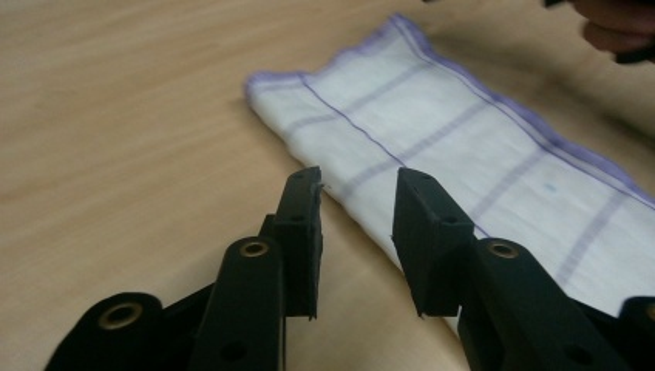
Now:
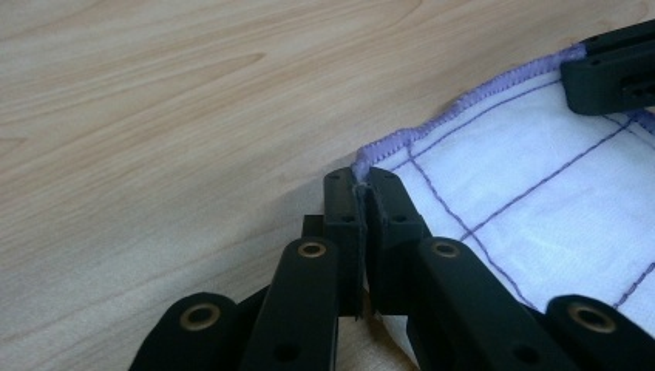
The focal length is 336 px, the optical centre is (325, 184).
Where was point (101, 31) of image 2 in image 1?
[116, 38]
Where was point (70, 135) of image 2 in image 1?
[103, 87]
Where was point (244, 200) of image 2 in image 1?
[207, 111]
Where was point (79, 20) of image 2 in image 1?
[102, 34]
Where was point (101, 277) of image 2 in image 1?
[127, 147]
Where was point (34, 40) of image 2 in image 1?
[77, 45]
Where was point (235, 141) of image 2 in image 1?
[201, 85]
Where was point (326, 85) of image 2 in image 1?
[257, 56]
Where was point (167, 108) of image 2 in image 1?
[159, 72]
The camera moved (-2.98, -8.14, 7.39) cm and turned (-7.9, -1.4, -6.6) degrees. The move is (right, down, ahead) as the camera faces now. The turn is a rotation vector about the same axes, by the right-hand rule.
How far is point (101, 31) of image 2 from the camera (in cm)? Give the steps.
Same point in image 1: (116, 38)
Lens distortion: small
With the camera's turn undone = (116, 38) rotated by (7.9, 1.4, 6.6) degrees = (133, -43)
Disparity in y = -43 - 31 = -74 px
Pixels from centre = -43 - 184 = -227 px
Depth = (focal length * move down - pixels from centre * move ahead) / disparity = (336 * (-8.14) - (-227) * 7.39) / (-74) = (-2735.04 - (-1677.53)) / (-74) = -1057.51 / (-74) = 14.3 cm
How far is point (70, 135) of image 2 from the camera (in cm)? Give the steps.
Same point in image 1: (103, 87)
Lens distortion: small
With the camera's turn undone = (103, 87) rotated by (7.9, 1.4, 6.6) degrees = (118, 10)
Disparity in y = 10 - 135 = -125 px
Pixels from centre = 10 - 184 = -174 px
Depth = (focal length * move down - pixels from centre * move ahead) / disparity = (336 * (-8.14) - (-174) * 7.39) / (-125) = (-2735.04 - (-1285.86)) / (-125) = -1449.18 / (-125) = 11.6 cm
